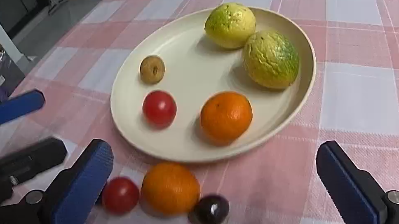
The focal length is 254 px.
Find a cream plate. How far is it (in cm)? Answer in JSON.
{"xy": [185, 53], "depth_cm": 28.8}
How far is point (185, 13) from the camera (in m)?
0.369
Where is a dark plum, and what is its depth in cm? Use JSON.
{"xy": [211, 209], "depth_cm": 14.3}
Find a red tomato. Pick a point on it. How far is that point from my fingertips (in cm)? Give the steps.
Where the fingertips would meet: at (216, 144), depth ≈ 12.9 cm
Red tomato: at (159, 108), depth ≈ 20.5 cm
Forward = object depth - fingertip depth = 20.5 - 12.9 = 7.6 cm
Right of the fingertips ≈ -4.7 cm
Down from the fingertips ≈ -0.9 cm
Distance = sqrt(forward^2 + right^2 + down^2) = sqrt(7.6^2 + (-4.7)^2 + (-0.9)^2) = 9.0 cm
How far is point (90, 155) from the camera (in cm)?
9.1
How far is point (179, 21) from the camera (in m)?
0.303
